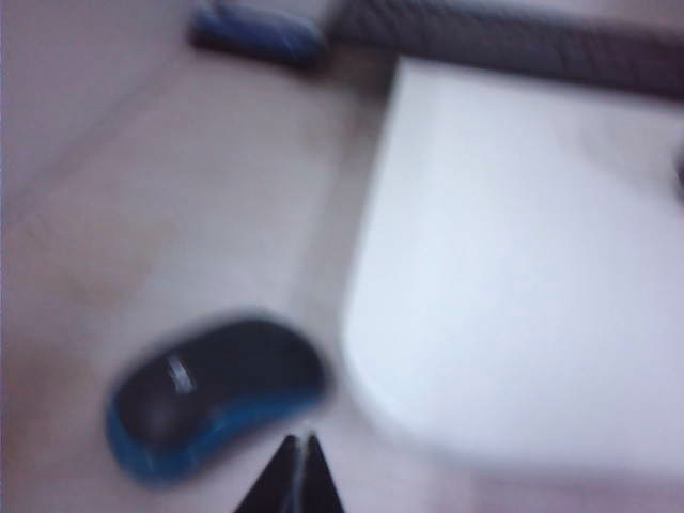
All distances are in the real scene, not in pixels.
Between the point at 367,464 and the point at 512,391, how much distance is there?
0.069 meters

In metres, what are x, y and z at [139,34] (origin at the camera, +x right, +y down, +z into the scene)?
(-0.172, -0.182, 0.397)

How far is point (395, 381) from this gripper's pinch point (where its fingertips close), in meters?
0.094

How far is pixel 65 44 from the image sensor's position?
324 millimetres

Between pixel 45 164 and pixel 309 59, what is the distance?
25.3 centimetres

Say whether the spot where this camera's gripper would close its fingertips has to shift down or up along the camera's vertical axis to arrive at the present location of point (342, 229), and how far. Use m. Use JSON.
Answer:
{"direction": "up", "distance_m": 0.057}

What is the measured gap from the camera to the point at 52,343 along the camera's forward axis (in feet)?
0.777

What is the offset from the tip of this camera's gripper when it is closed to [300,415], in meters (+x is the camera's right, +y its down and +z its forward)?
(-0.013, 0.032, 0.121)

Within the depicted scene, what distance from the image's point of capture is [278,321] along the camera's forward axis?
235 mm

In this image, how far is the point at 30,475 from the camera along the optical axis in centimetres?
19.3

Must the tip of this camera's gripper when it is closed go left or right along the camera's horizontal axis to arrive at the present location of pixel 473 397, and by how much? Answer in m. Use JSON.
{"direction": "right", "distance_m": 0.056}

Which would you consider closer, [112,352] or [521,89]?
[112,352]

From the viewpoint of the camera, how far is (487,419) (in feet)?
0.581

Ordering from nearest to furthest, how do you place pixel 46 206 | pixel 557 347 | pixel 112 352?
1. pixel 557 347
2. pixel 112 352
3. pixel 46 206

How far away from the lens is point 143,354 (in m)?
0.237

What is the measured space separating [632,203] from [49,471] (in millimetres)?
328

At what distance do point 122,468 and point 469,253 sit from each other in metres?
0.182

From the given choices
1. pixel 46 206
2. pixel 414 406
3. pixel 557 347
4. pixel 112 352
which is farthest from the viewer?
pixel 46 206

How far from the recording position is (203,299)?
0.863 ft

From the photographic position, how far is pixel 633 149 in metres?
0.343

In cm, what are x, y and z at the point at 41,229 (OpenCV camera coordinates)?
(-18.5, -1.7, 29.2)

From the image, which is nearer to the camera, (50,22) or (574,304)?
(574,304)

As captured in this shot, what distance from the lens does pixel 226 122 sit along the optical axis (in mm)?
400

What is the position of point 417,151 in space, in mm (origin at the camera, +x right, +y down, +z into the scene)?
(42, -68, 310)

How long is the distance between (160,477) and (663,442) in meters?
0.187
